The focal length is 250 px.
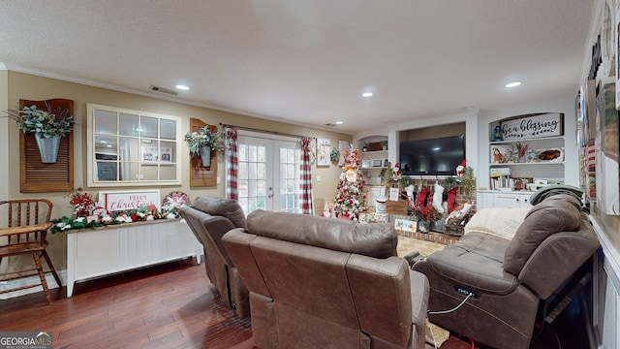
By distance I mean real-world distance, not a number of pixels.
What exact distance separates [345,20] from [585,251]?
2.03m

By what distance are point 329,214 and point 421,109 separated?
9.46 ft

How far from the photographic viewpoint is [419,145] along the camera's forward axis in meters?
5.17

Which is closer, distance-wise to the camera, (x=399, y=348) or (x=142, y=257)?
(x=399, y=348)

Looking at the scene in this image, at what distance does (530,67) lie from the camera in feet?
8.79

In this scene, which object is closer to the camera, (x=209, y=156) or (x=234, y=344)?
(x=234, y=344)

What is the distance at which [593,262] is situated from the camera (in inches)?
68.4

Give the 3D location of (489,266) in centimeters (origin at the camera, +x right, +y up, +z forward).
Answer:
(125, -63, 173)

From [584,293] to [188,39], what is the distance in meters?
3.76

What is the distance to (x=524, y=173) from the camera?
430cm

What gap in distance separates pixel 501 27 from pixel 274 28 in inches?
69.5

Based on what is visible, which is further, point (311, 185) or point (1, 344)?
point (311, 185)

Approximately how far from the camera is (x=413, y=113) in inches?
183

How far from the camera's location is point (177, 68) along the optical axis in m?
2.67

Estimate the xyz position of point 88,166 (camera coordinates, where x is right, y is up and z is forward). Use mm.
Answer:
(-2669, 99, 3012)

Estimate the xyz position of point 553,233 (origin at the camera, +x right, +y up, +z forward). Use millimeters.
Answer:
(1399, -337, 1435)

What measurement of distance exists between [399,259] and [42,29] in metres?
3.04

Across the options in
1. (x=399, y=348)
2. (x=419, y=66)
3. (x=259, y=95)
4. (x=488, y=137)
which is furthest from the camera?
(x=488, y=137)

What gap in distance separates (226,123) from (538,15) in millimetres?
3946

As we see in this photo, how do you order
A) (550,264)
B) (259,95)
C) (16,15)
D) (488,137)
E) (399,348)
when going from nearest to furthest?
1. (399,348)
2. (550,264)
3. (16,15)
4. (259,95)
5. (488,137)

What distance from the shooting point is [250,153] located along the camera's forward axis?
15.2ft

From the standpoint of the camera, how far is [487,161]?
443cm

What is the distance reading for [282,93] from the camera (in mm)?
3482
